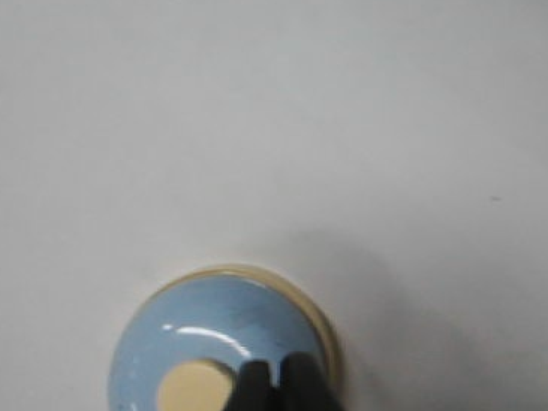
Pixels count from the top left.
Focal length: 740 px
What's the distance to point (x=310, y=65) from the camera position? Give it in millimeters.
Roughly 221 mm.

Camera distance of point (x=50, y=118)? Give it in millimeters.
Roughly 229 mm.

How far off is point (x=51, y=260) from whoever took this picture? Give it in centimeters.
Roughly 22.6 cm.

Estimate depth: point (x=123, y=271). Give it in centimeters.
Roughly 22.3 cm.

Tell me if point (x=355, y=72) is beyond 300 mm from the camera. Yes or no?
No.

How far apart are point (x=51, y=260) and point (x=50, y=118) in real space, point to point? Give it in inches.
Roughly 1.7 in.

